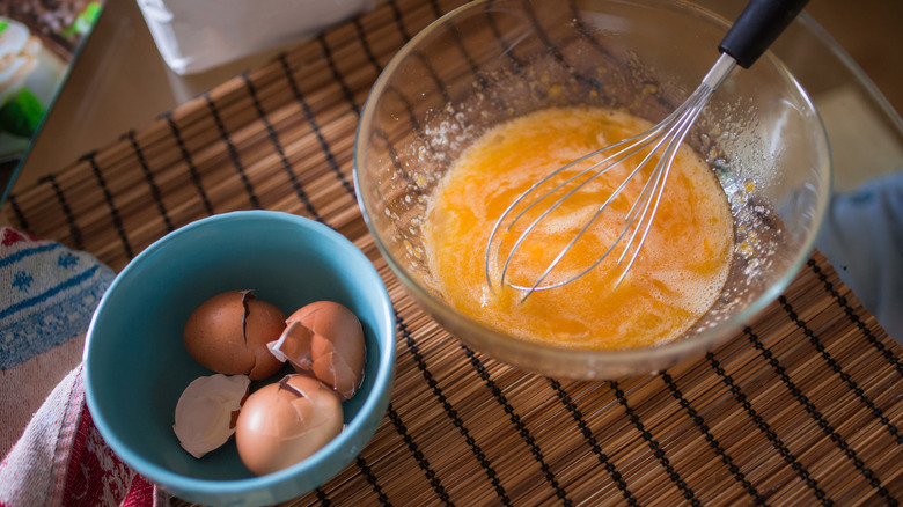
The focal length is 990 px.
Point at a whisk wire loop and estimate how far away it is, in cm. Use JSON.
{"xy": [594, 170], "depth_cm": 47.2}
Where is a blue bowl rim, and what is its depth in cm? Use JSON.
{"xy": [281, 474], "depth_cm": 36.3}
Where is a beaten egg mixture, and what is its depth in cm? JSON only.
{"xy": [595, 295], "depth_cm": 43.5}
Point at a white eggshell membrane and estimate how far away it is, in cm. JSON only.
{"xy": [208, 412], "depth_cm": 40.2}
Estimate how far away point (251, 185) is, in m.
0.488
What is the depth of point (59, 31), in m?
0.572
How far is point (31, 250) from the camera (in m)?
0.451
